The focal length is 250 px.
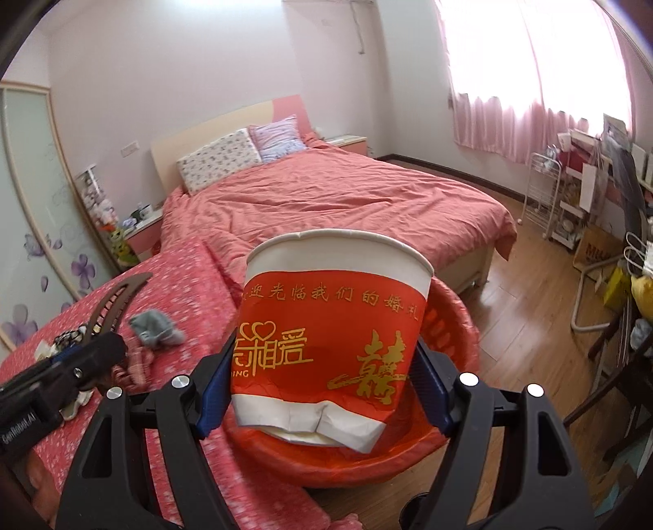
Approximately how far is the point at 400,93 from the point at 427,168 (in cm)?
93.8

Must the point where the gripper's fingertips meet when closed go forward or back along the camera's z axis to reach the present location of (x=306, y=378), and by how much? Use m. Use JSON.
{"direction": "back", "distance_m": 0.049}

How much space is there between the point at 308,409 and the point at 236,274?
702 millimetres

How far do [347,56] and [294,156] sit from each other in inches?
58.29

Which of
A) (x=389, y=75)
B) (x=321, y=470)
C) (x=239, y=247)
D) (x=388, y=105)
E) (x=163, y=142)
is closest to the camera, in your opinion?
(x=321, y=470)

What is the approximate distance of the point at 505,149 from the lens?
1535mm

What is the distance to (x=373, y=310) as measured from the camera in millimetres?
86

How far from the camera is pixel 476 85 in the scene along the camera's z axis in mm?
1435

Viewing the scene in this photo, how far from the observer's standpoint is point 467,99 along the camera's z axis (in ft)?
5.268

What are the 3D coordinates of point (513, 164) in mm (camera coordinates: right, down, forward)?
(1604, -870, 1591)

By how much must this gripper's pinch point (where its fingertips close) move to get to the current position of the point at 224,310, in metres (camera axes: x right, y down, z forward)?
(-0.165, 0.035, 0.247)

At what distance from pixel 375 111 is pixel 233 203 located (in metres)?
2.181

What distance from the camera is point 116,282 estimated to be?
15.60 inches

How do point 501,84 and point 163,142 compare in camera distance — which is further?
point 163,142

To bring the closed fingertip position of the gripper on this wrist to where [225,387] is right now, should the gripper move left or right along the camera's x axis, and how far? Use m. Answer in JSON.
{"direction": "left", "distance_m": 0.039}

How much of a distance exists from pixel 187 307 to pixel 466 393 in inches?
12.66

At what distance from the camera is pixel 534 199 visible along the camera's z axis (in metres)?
1.499

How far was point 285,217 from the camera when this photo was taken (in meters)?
1.022

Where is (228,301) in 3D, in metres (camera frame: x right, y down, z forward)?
(-0.178, 0.066, 0.431)

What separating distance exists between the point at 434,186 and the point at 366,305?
1088mm

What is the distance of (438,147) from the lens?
2246mm

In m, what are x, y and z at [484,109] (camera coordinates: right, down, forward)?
(1.331, -1.320, 1.505)

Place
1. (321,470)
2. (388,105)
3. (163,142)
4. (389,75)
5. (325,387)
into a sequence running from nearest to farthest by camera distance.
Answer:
(325,387) < (321,470) < (163,142) < (389,75) < (388,105)

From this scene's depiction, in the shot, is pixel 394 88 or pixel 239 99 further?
pixel 394 88

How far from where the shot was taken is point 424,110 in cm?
213.2

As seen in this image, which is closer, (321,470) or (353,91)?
(321,470)

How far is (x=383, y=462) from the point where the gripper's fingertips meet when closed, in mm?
106
